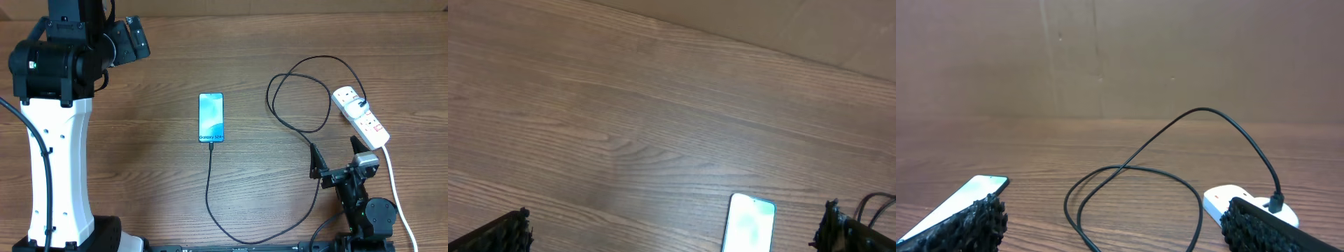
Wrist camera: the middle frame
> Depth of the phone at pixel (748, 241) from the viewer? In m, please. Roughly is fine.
Looks like 0.45 metres.
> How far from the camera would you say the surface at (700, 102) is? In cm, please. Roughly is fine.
The camera is 53 centimetres from the surface at (700, 102).
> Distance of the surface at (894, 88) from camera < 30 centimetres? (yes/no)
no
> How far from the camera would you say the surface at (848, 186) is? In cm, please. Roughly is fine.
Around 50 centimetres.
